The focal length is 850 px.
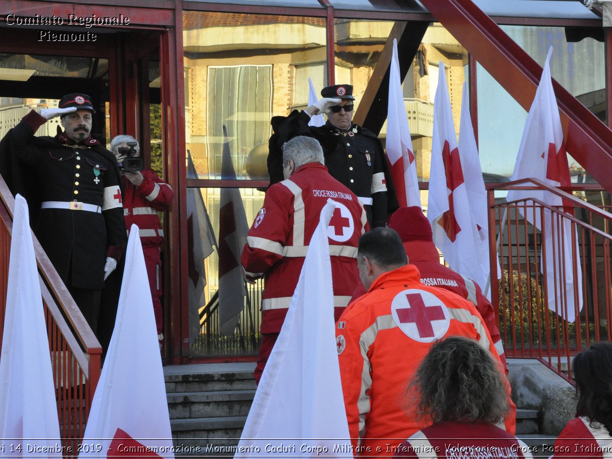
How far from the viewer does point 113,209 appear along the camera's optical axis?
632 centimetres

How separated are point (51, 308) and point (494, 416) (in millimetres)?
2698

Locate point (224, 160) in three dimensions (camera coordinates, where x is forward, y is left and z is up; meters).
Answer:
(7.79, 0.75, 0.63)

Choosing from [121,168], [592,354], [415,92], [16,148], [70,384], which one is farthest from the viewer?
[415,92]

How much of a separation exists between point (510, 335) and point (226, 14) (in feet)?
13.5

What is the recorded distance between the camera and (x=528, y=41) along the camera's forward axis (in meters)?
9.02

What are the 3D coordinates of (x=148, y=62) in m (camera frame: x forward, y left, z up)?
(8.15, 1.51, 1.60)

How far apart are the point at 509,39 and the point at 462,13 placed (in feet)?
1.72

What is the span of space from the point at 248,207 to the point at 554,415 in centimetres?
328

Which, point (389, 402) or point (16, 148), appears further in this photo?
point (16, 148)

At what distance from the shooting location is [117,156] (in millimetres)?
7179

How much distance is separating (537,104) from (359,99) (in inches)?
67.9

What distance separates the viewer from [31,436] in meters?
3.70

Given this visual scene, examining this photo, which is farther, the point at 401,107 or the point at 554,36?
the point at 554,36

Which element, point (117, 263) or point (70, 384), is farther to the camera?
point (117, 263)

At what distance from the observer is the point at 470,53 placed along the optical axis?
8475 mm

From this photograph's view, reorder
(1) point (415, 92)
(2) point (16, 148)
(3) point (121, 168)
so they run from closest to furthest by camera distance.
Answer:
(2) point (16, 148)
(3) point (121, 168)
(1) point (415, 92)

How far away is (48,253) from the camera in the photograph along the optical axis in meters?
6.03

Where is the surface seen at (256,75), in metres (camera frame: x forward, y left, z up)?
(8.03, 0.47, 1.45)

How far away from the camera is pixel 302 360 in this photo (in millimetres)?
3078

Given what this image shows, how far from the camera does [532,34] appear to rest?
905 centimetres

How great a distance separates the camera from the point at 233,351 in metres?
7.55

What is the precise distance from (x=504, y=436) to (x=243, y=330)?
5047 millimetres
